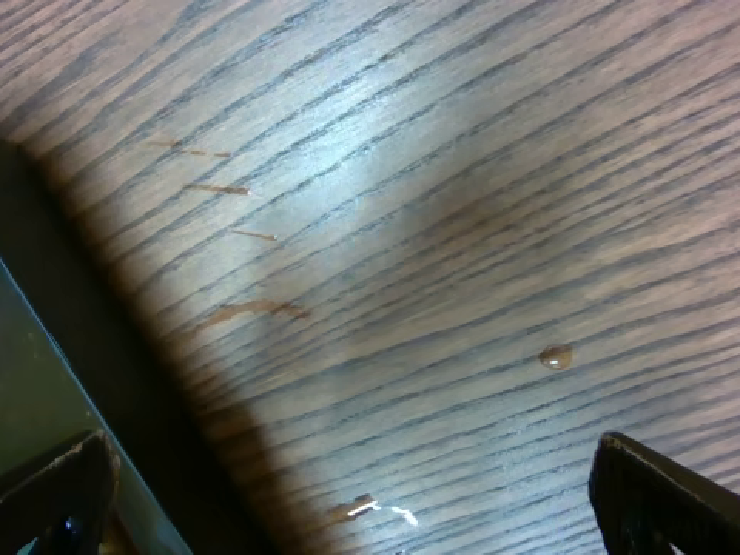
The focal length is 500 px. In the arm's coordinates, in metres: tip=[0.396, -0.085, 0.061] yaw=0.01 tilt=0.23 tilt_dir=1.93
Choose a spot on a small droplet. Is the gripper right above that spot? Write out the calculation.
Small droplet: at (555, 358)
Spot straight below the gripper: (367, 340)
Gap right in the image: about 0.058 m
Gap up in the image: about -0.004 m
Image right, in the arm's axes = (cos(yaw), sin(yaw)) = (cos(0.01), sin(0.01)) = (1.000, 0.010)
Image up, in the arm's axes = (-sin(yaw), cos(yaw)) = (-0.010, 1.000)
Move = gap right * image right + gap up * image up = 0.058 * (1.000, 0.010) + (-0.004) * (-0.010, 1.000) = (0.058, -0.003) m
New position = tip + move = (0.396, -0.085) + (0.058, -0.003) = (0.454, -0.088) m
Distance to move = sqrt(0.058^2 + (-0.003)^2) = 0.058 m
Lined up (within 0.02 m)? 0.058 >= 0.02, so no
